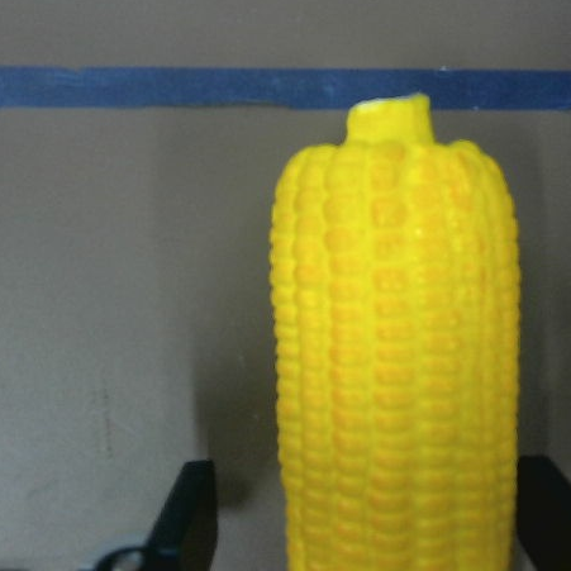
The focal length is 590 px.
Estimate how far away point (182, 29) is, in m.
0.142
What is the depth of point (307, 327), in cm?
11.3
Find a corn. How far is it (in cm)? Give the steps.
Position in the image: (395, 274)
Edges: (275, 332), (517, 332)
Size in the image = 517 − 275 = 242 px
Actual size ≈ 4.8 cm
Distance = focal length × actual size ÷ size in the image = 590 × 4.8 ÷ 242 = 11.7 cm
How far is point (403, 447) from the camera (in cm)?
11.0
